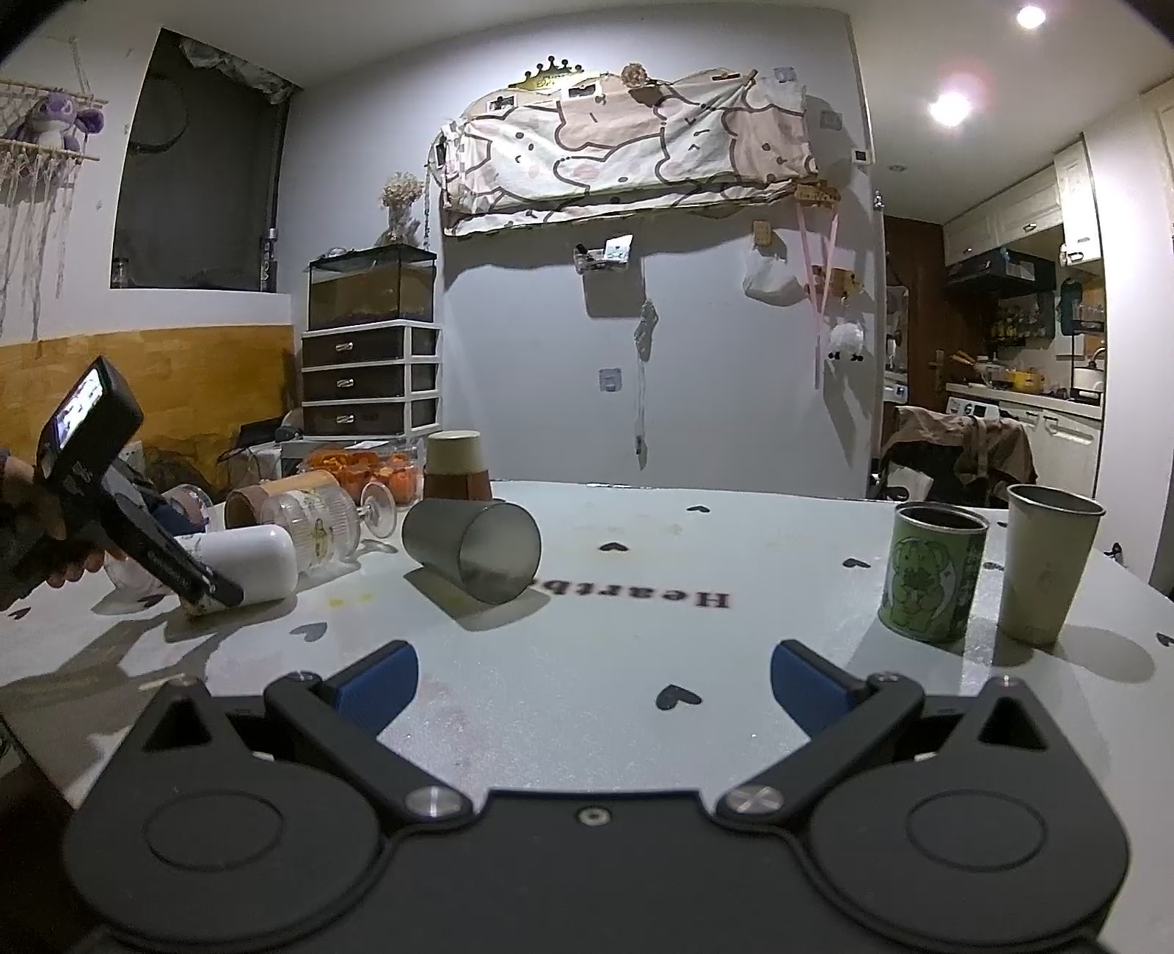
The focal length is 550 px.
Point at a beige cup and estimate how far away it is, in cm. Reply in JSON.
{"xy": [1054, 525], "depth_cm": 27.1}
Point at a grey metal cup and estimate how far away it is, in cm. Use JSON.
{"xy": [483, 544], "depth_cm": 38.7}
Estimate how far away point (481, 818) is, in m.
0.054
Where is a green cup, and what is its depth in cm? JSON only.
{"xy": [935, 555], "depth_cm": 31.0}
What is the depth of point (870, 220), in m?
1.080
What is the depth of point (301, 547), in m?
0.418
